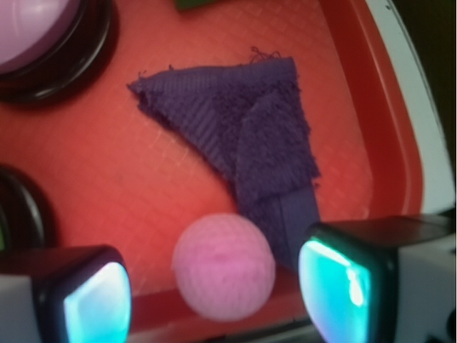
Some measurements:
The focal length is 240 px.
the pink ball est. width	37 millimetres.
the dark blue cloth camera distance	103 millimetres.
